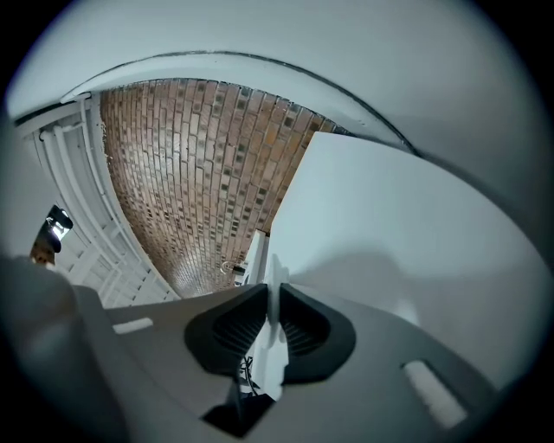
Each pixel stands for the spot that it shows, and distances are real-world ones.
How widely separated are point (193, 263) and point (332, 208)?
187.1 centimetres

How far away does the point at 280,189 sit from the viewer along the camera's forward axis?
79.4 centimetres

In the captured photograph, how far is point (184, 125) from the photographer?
1.816 ft

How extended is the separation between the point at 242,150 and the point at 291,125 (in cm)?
28.3

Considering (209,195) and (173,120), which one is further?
(209,195)

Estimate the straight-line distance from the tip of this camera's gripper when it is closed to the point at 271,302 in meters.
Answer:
0.02

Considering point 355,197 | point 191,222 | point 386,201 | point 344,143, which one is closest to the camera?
point 386,201

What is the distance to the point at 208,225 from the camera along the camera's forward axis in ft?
3.43

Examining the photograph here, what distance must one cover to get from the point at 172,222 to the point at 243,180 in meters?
0.88

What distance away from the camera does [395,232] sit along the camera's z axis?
0.11 metres

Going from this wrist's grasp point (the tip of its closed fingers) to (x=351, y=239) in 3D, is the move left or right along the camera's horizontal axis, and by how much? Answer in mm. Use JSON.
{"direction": "right", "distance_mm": 114}

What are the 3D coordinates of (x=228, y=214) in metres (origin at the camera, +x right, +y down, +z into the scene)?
(-0.358, -0.041, 0.949)

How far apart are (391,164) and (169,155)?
106.0 centimetres

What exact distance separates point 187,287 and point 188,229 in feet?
7.14

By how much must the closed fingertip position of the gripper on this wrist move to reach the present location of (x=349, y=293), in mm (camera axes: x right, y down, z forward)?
(98, 39, 31)

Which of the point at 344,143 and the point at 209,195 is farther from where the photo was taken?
the point at 209,195

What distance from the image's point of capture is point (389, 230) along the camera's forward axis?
116 mm

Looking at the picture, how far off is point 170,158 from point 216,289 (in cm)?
220.7

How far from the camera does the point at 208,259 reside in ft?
4.62

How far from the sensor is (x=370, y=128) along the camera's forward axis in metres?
0.22

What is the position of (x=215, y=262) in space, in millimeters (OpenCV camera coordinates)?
(-725, 513, 1443)

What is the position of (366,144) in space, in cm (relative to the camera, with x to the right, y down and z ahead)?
(16.0, -13.2, 18.5)

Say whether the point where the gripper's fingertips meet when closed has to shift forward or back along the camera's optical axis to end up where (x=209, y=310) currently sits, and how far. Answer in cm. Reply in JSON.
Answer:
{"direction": "back", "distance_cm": 4.7}

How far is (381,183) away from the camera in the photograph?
0.464 ft

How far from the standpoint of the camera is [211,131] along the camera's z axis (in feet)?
1.93

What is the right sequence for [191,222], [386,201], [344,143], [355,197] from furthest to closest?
[191,222]
[344,143]
[355,197]
[386,201]

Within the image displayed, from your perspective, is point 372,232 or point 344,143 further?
point 344,143
